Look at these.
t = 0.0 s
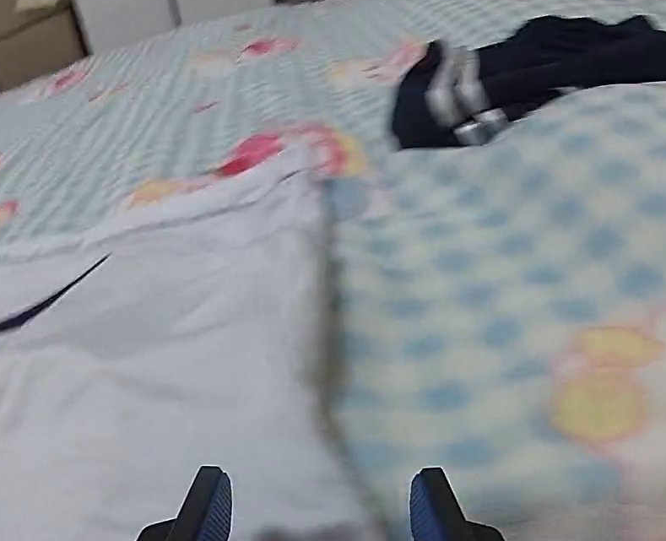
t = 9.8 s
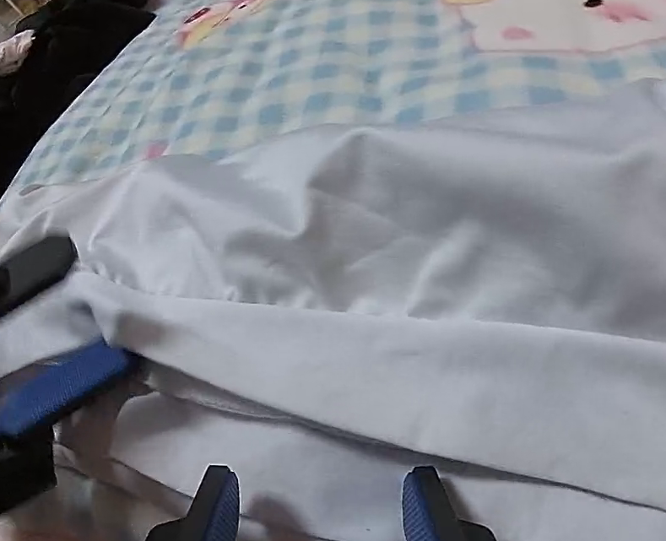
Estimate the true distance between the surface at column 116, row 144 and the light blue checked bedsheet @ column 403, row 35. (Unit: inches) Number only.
8.2
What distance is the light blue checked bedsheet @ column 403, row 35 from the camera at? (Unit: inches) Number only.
10.7
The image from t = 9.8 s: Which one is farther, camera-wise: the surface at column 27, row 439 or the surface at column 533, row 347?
surface at column 27, row 439
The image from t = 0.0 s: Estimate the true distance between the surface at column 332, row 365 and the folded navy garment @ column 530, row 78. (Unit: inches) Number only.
9.6
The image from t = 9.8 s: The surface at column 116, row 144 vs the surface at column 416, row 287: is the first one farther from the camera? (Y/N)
Y
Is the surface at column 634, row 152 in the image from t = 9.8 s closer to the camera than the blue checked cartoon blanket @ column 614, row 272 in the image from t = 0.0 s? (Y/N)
Y
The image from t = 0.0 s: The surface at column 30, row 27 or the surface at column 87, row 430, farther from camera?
surface at column 30, row 27
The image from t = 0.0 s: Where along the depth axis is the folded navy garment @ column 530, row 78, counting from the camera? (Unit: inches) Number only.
12.5
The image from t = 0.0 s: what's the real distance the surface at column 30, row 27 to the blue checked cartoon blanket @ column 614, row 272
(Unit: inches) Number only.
94.5
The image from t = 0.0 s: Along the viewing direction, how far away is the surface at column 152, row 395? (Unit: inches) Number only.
7.0
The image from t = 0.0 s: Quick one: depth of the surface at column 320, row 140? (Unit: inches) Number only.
16.8
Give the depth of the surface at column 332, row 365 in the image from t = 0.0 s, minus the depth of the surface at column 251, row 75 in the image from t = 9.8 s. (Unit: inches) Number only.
-4.1
